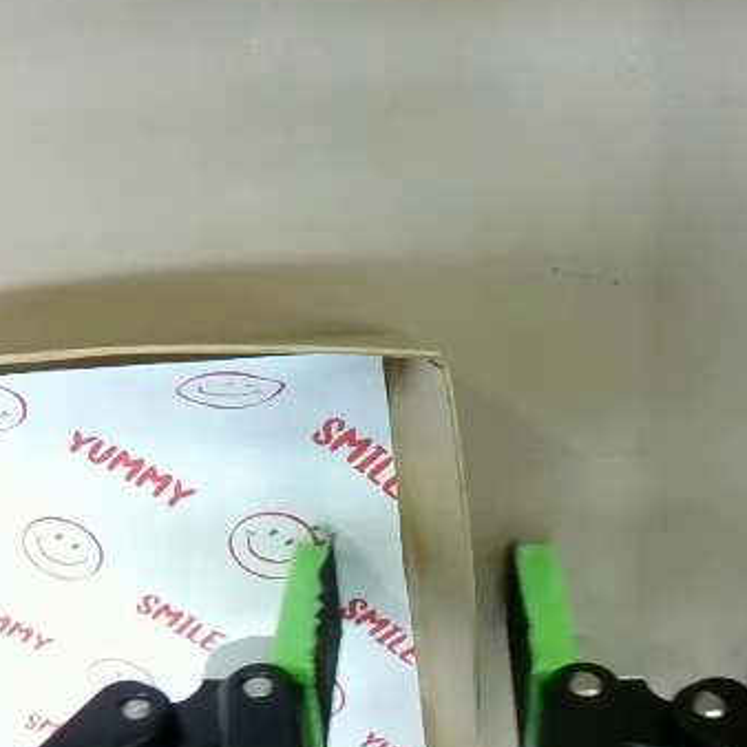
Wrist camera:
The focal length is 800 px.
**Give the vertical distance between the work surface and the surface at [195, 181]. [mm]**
0

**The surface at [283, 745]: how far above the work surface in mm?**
64

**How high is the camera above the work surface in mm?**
126

